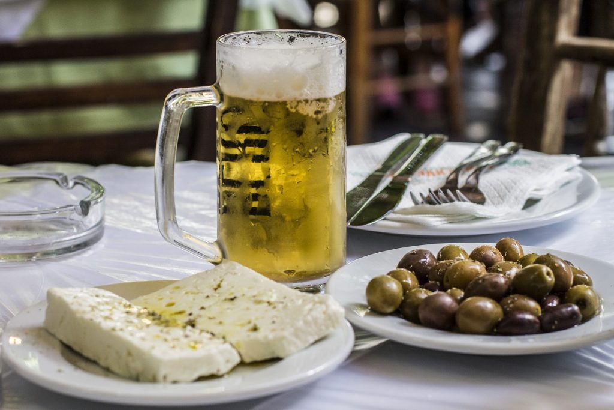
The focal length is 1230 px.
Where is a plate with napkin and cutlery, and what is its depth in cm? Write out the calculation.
Pixel: (479, 170)
Opposite edges: (348, 185), (598, 188)
Apparent span = sqrt((598 - 348)^2 + (188 - 185)^2) = 250 px
True span: about 22.0 cm
Depth = focal length * true span / apparent span = 1230 * 22.0 / 250 = 108.2 cm
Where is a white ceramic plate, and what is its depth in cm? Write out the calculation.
Pixel: (511, 222)
Opposite edges: (354, 227), (597, 198)
Apparent span = sqrt((597 - 354)^2 + (227 - 198)^2) = 245 px
True span: about 20.1 cm
Depth = focal length * true span / apparent span = 1230 * 20.1 / 245 = 100.9 cm
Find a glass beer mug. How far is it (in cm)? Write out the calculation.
Pixel: (270, 153)
Opposite edges: (264, 274), (275, 30)
Apparent span = sqrt((275 - 264)^2 + (274 - 30)^2) = 244 px
True span: about 17.0 cm
Depth = focal length * true span / apparent span = 1230 * 17.0 / 244 = 85.7 cm
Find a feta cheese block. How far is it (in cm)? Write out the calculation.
Pixel: (249, 310)
Opposite edges: (134, 299), (335, 327)
Apparent span = sqrt((335 - 134)^2 + (327 - 299)^2) = 203 px
True span: about 12.5 cm
Depth = focal length * true span / apparent span = 1230 * 12.5 / 203 = 75.7 cm
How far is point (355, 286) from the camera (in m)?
0.828
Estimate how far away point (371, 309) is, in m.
0.796
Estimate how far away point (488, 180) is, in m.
1.102
